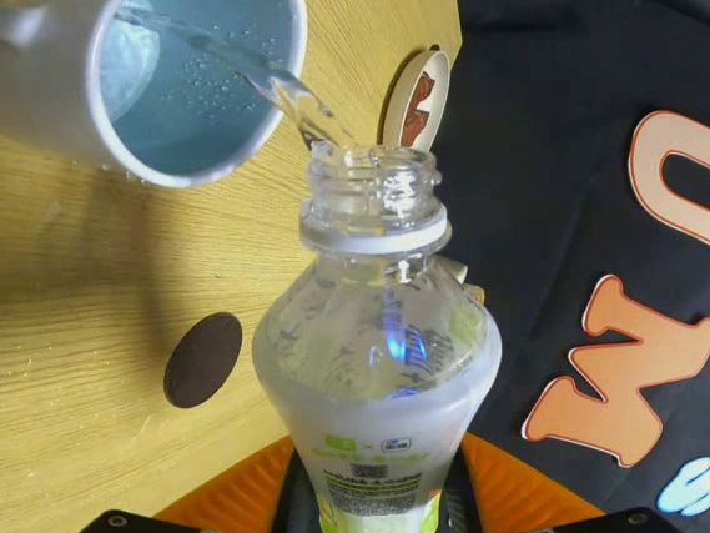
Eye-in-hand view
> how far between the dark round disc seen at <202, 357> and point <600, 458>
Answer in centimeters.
73.2
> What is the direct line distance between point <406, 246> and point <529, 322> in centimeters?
64.7
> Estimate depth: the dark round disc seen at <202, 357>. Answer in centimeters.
33.6
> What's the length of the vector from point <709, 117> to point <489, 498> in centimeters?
96.0
